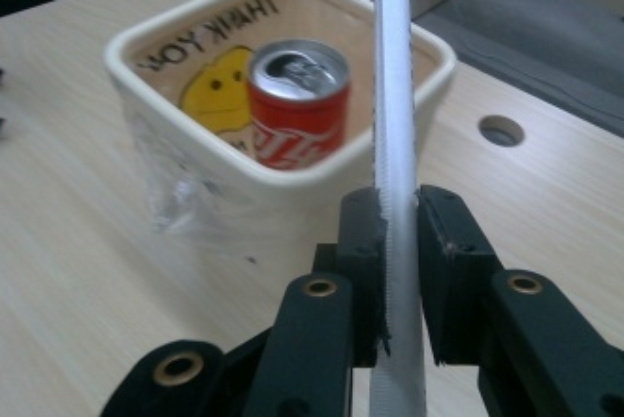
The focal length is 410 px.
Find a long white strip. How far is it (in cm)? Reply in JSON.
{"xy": [396, 374], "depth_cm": 7.9}
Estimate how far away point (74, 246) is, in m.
0.305
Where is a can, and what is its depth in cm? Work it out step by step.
Location: (296, 66)
Edge pixels: (251, 104), (347, 104)
Size in pixels = 347 - 251 = 96 px
Real size: about 5.0 cm
Depth = focal length * real size / size in pixels = 410 * 5.0 / 96 = 21.4 cm
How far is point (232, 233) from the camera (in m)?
0.215
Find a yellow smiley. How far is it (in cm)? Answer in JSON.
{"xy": [213, 102], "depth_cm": 30.2}
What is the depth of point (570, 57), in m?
1.751
